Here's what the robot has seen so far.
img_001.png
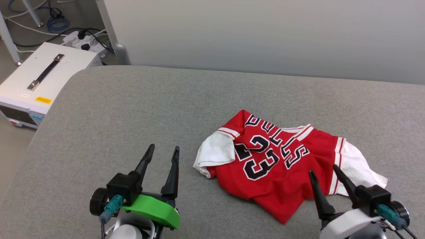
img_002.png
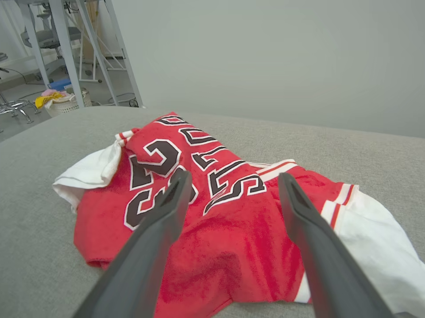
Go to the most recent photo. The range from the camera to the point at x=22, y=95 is 214.9 cm.
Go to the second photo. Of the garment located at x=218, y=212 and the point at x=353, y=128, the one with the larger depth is the point at x=353, y=128.
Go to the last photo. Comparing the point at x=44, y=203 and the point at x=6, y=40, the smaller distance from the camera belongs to the point at x=44, y=203.
